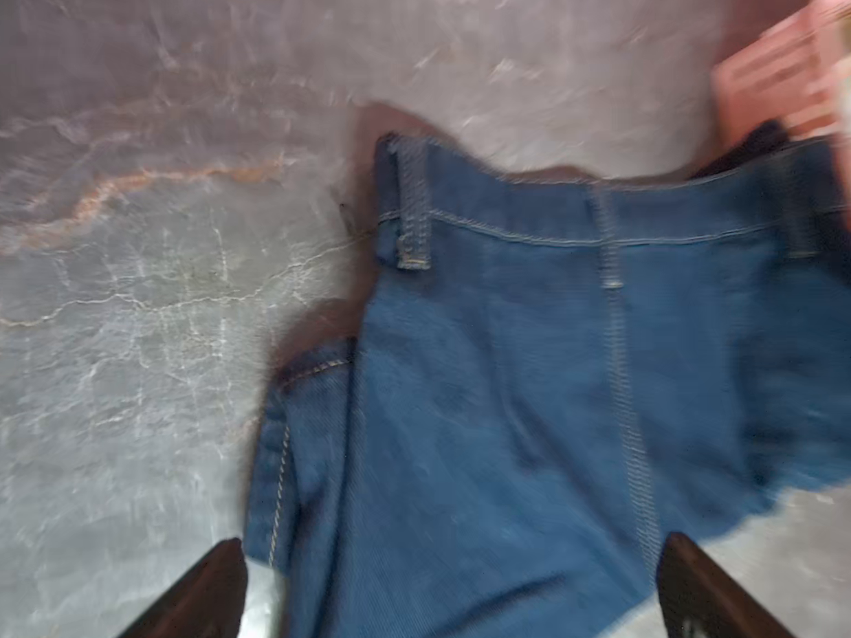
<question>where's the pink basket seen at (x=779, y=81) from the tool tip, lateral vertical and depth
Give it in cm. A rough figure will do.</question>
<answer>23 cm right, then 7 cm up, then 30 cm forward</answer>
